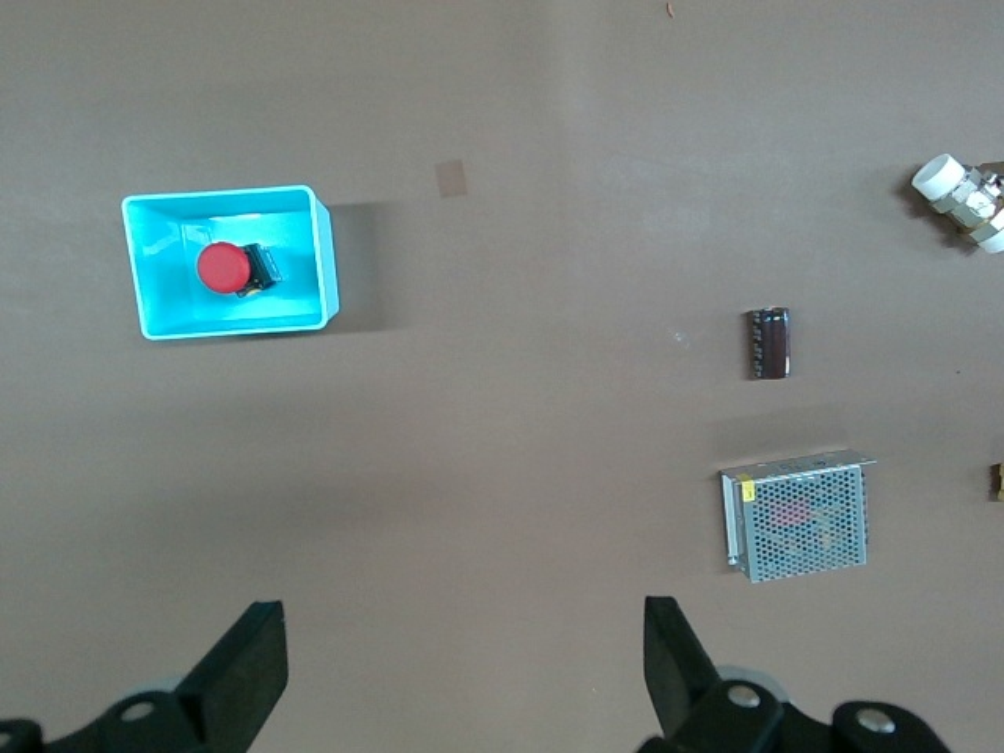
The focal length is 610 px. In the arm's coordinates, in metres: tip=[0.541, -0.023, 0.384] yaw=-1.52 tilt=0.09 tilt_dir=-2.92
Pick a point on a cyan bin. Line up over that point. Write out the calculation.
Cyan bin: pixel (323, 259)
Spot straight below the gripper: (488, 377)
Error right in the image ≈ -0.128 m
Error up in the image ≈ 0.107 m
Image right, in the arm's axes = (cos(yaw), sin(yaw)) = (cos(-1.52), sin(-1.52)) = (0.051, -0.999)
Image up, in the arm's axes = (-sin(yaw), cos(yaw)) = (0.999, 0.051)
Move = error right · image right + error up · image up = -0.128 · (0.051, -0.999) + 0.107 · (0.999, 0.051) = (0.100, 0.133) m
Target = tip + move = (0.541, -0.023) + (0.100, 0.133) = (0.641, 0.110) m
Distance to move = √(0.100² + 0.133²) = 0.166 m
Already lined up (within 0.02 m)? 0.166 ≥ 0.02, so no
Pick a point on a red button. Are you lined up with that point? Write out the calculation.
Red button: pixel (225, 265)
Spot straight below the gripper: (488, 377)
Error right in the image ≈ -0.195 m
Error up in the image ≈ 0.103 m
Image right, in the arm's axes = (cos(yaw), sin(yaw)) = (cos(-1.52), sin(-1.52)) = (0.051, -0.999)
Image up, in the arm's axes = (-sin(yaw), cos(yaw)) = (0.999, 0.051)
Move = error right · image right + error up · image up = -0.195 · (0.051, -0.999) + 0.103 · (0.999, 0.051) = (0.093, 0.200) m
Target = tip + move = (0.541, -0.023) + (0.093, 0.200) = (0.634, 0.177) m
Distance to move = √(0.093² + 0.200²) = 0.221 m
Lined up (within 0.02 m)? 0.221 ≥ 0.02, so no
